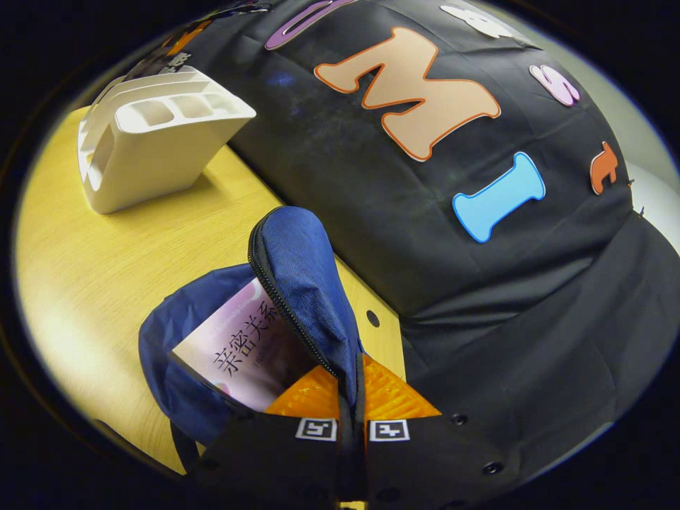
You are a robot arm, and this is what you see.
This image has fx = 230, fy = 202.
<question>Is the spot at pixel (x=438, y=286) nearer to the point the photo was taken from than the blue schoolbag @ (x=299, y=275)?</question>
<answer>No</answer>
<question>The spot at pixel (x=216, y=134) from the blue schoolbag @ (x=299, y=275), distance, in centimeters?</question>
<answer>29.8 centimeters</answer>
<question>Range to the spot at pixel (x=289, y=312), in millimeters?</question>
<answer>101 millimeters</answer>
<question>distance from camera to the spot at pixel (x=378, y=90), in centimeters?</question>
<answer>36.8 centimeters</answer>
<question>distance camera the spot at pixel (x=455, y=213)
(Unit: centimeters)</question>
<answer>49.1 centimeters</answer>
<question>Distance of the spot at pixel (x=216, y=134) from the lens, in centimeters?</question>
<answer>24.6 centimeters</answer>
